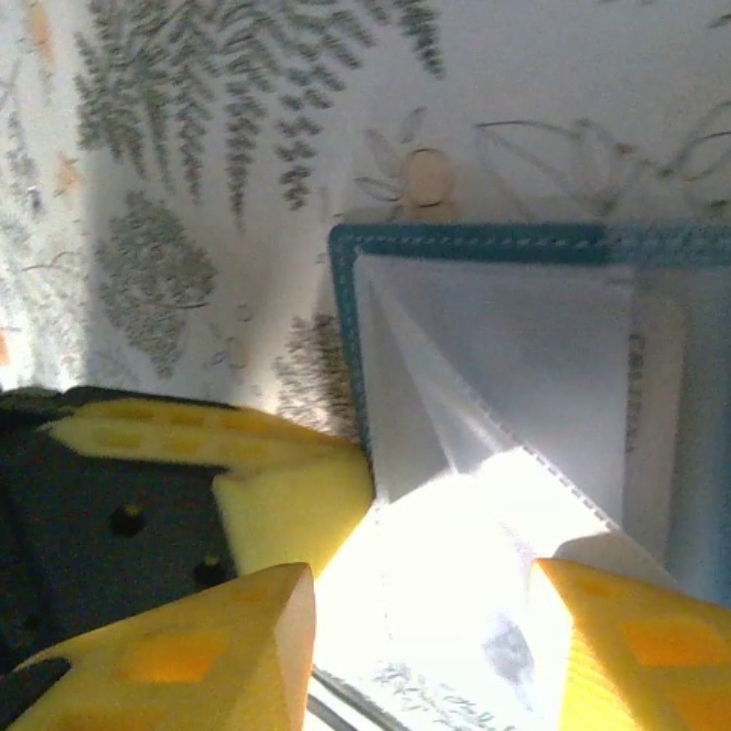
Project the fingertip-to-glare-white credit card at <427, 564> vector onto the approach axis: how long is it? Use m. Round it.
Answer: 0.03
